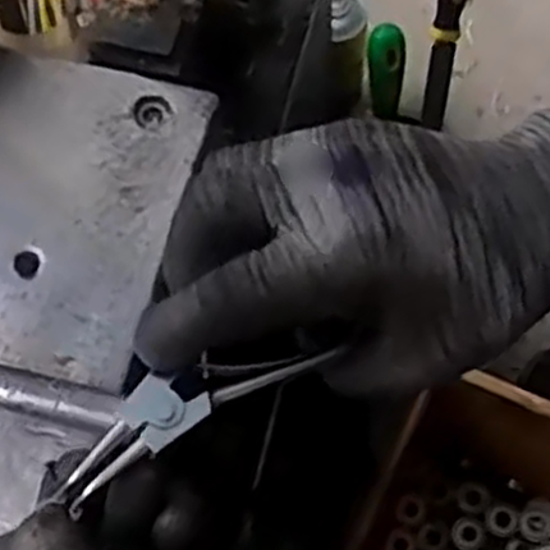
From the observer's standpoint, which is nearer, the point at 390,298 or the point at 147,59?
the point at 390,298

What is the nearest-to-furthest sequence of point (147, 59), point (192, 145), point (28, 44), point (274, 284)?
point (274, 284) → point (192, 145) → point (28, 44) → point (147, 59)

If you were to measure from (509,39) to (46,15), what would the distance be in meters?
0.644

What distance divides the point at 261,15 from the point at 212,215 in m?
0.379

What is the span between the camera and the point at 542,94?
1.059 meters

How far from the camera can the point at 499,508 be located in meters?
0.804

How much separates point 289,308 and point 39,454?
0.171 metres

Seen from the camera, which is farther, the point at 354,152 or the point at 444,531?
the point at 444,531

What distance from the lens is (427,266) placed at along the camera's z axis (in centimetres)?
31.5

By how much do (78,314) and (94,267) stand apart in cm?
2.5

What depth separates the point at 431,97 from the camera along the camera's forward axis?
0.826 metres

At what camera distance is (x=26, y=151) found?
0.502 metres

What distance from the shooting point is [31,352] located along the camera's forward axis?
0.448m

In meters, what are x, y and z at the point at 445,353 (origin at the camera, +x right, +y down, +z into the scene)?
(0.060, 0.028, 0.331)

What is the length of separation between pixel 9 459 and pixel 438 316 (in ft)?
0.689

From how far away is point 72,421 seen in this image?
418 mm

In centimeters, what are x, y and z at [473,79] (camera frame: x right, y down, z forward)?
(21.8, -21.0, 106.1)

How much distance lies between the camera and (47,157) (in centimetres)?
49.9

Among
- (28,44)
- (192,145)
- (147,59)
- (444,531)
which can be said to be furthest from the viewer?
(444,531)

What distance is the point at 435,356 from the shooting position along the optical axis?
0.332 meters

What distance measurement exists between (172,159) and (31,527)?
23.8 cm

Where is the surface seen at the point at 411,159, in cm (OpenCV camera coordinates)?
(4.7, -3.9, 33.1)
